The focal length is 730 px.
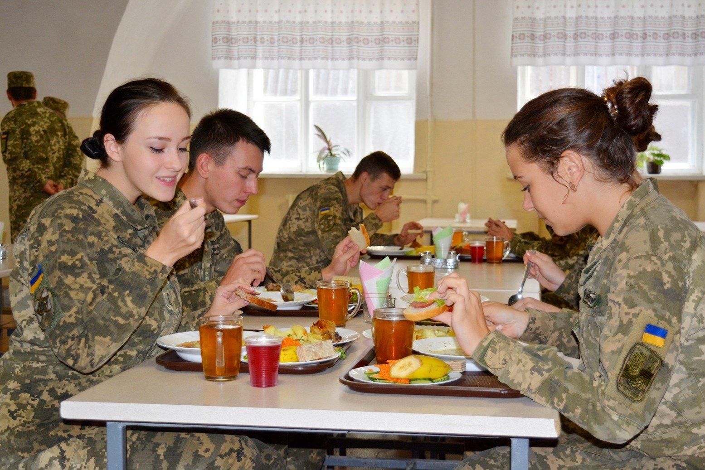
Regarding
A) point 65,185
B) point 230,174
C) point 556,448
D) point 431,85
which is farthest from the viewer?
point 431,85

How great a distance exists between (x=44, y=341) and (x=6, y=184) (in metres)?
6.16

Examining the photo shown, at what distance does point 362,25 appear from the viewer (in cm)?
682

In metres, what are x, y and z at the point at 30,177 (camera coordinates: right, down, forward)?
(-2.35, -0.42, 5.32)

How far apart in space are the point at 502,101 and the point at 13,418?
5926mm

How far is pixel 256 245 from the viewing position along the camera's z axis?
293 inches

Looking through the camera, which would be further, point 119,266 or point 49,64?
point 49,64

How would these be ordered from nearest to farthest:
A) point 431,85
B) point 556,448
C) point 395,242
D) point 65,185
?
point 556,448, point 395,242, point 65,185, point 431,85

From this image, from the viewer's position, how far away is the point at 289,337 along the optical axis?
5.24 ft

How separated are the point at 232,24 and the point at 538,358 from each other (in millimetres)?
6336

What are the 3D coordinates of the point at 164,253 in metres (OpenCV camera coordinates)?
(-0.40, 0.04, 1.54)

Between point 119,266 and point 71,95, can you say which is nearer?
point 119,266

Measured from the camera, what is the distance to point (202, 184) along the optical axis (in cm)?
270

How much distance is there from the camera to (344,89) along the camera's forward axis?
7.27 meters

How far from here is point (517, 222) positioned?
6.89 meters

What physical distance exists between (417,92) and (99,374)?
5690mm

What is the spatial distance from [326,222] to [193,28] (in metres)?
4.39

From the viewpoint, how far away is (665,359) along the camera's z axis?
1191mm

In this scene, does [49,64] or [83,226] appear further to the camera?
[49,64]

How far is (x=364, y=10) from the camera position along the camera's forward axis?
22.3ft

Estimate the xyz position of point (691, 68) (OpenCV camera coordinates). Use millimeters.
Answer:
(3118, -1532, 6727)

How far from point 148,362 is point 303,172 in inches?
226

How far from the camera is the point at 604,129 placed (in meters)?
1.48
